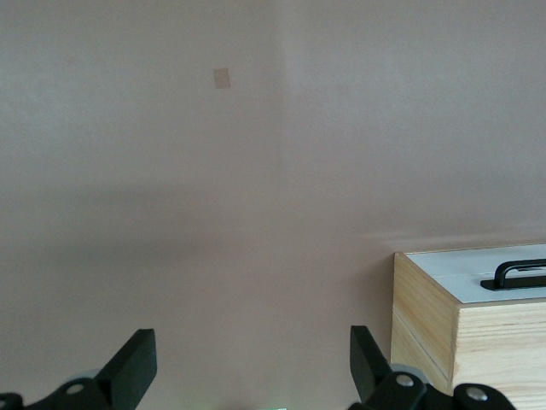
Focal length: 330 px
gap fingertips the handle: 17.1 inches
